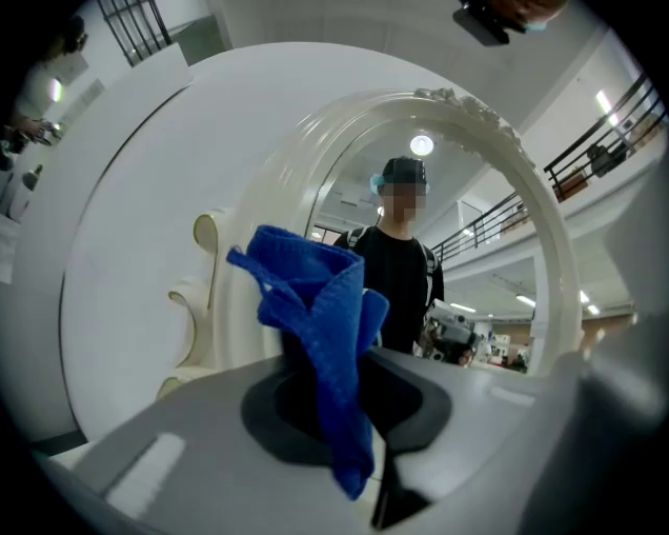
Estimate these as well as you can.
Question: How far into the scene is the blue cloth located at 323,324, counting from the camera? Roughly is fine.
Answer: 3 in

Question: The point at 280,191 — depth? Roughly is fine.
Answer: 5 in

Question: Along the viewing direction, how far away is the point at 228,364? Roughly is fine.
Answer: 4 in

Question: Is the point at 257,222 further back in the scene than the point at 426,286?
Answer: nope

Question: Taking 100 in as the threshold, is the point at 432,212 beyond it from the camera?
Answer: yep

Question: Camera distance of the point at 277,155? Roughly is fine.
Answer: 5 in

